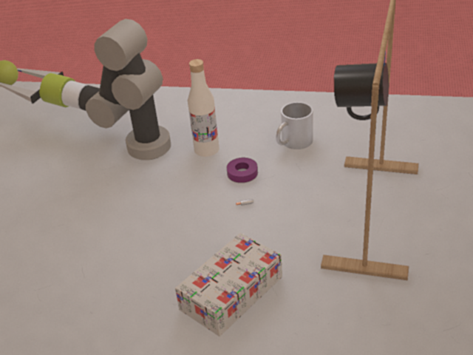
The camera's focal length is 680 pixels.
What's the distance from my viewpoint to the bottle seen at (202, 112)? 1.52 meters
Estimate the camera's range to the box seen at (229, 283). 1.19 meters
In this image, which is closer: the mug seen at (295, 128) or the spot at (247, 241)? The spot at (247, 241)
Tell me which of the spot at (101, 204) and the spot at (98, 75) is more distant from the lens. The spot at (98, 75)
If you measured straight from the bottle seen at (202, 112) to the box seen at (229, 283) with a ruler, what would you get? 0.47 meters
